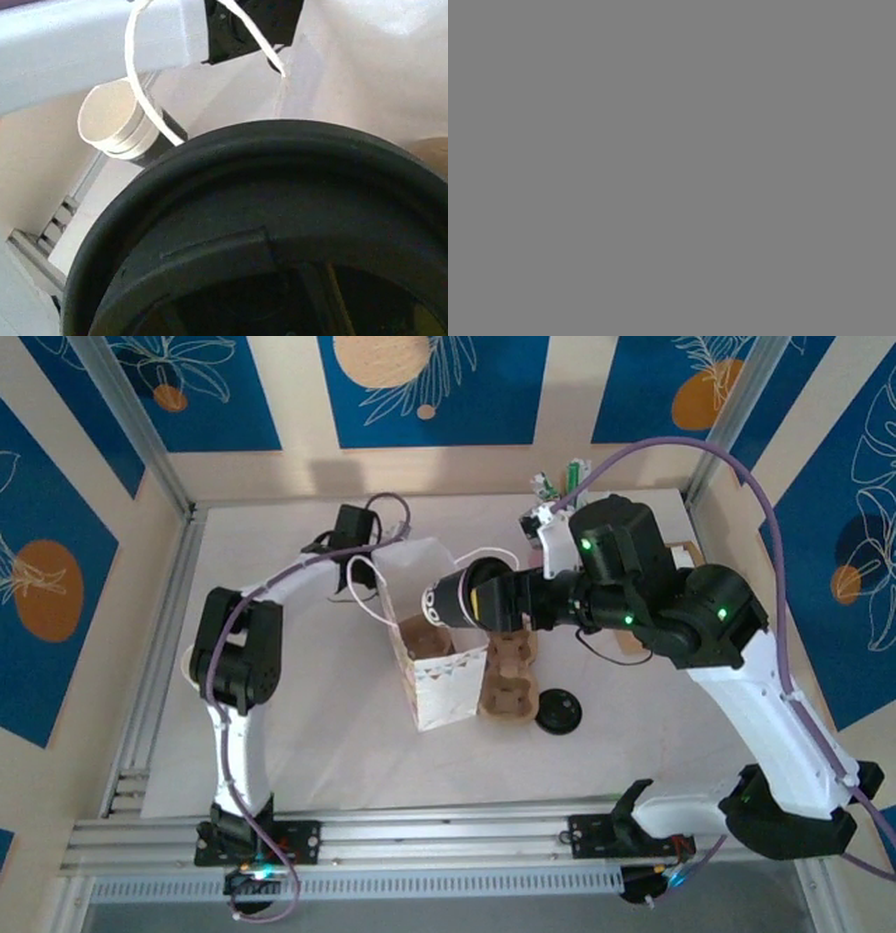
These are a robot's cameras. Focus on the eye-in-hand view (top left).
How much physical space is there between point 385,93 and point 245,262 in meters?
0.330

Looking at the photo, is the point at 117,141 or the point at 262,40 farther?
the point at 117,141

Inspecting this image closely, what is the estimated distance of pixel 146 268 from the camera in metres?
0.076

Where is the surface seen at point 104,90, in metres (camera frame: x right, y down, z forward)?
(-0.137, -0.090, 0.602)

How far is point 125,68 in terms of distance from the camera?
1.086 ft

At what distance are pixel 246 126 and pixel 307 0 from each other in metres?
0.261

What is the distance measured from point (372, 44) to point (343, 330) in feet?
0.973

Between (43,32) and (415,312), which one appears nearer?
(415,312)

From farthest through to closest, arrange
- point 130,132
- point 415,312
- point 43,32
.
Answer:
point 130,132
point 43,32
point 415,312

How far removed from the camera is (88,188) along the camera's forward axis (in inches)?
31.05

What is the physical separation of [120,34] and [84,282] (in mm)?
247

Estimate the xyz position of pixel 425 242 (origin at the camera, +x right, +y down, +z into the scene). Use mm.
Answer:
(32, 12, 74)

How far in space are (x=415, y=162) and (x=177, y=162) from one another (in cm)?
4.1

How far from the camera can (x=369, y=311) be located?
76 millimetres

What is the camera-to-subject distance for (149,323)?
78mm

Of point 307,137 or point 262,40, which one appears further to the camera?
point 262,40

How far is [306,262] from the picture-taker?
7.1 cm

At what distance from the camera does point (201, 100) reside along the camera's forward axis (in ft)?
2.353

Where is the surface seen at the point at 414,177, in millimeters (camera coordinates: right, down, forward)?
(32, 2, 81)

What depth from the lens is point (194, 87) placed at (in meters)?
0.735

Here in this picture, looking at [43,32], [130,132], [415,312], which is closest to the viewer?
[415,312]

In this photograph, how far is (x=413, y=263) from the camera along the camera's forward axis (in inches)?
2.69
